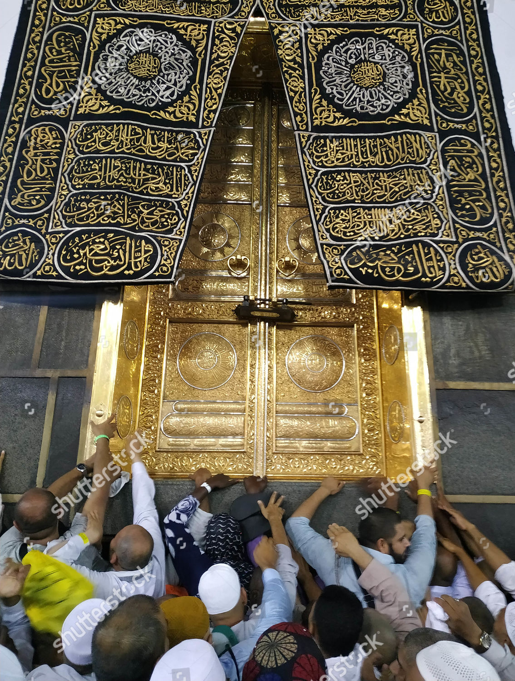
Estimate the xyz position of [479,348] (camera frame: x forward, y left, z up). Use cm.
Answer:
(387, -157, -6)

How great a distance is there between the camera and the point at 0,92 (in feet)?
13.2

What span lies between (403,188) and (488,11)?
6.24 ft

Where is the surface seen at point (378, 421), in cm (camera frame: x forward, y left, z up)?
(438, -97, -64)

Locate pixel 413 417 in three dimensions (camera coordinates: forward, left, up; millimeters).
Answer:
(3771, -1073, -530)

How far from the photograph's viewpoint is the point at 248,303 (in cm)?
441

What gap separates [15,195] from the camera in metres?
3.72

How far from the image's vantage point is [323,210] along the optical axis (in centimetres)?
368

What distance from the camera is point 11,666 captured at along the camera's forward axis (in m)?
1.70

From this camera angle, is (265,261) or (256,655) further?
(265,261)

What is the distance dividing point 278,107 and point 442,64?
5.51 ft

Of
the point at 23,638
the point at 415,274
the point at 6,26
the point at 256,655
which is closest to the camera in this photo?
the point at 256,655

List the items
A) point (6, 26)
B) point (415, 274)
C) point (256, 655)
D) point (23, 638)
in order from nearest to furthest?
point (256, 655), point (23, 638), point (415, 274), point (6, 26)

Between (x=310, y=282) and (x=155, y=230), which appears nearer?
(x=155, y=230)

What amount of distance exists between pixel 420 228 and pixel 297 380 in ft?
5.21

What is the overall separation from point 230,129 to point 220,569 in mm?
4240

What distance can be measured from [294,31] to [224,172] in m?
1.38

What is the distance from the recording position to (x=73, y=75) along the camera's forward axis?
13.3ft

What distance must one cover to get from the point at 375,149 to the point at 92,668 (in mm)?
3498

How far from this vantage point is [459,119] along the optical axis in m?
4.00

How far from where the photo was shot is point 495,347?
388 cm

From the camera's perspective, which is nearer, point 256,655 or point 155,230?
point 256,655

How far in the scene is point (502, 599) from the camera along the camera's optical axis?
7.91 ft
